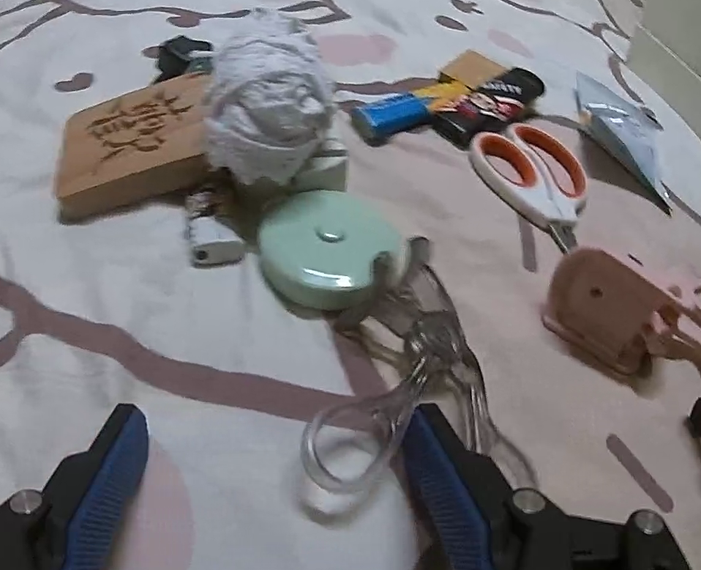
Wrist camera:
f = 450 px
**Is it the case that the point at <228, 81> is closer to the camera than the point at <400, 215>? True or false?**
true

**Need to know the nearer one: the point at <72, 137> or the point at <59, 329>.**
the point at <59, 329>

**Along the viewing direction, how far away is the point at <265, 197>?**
approx. 16.2 centimetres

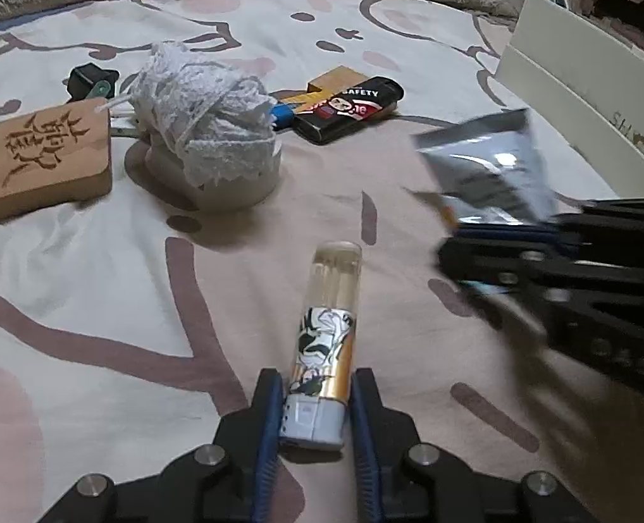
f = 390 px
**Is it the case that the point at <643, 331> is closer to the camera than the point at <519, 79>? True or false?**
true

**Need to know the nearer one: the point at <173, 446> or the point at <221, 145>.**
the point at <173, 446>

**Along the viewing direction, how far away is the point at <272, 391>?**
approx. 10.2 centimetres

